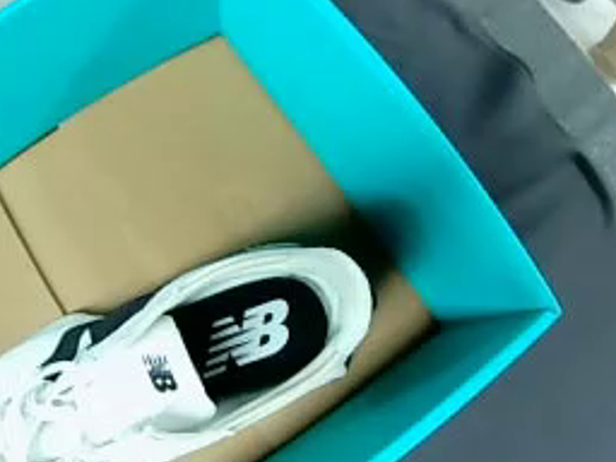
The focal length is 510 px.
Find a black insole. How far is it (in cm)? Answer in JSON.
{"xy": [253, 333], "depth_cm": 29.1}
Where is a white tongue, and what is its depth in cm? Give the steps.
Location: (147, 381)
Endpoints: (117, 347), (156, 427)
Span in the image = √((156 - 117)² + (427 - 347)²) = 89 px
Real span ≈ 4.3 cm
Distance = focal length · real span / span in the image = 510 · 4.3 / 89 = 24.6 cm
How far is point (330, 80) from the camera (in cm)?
27.1
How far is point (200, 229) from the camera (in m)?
0.339
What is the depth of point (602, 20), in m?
1.383
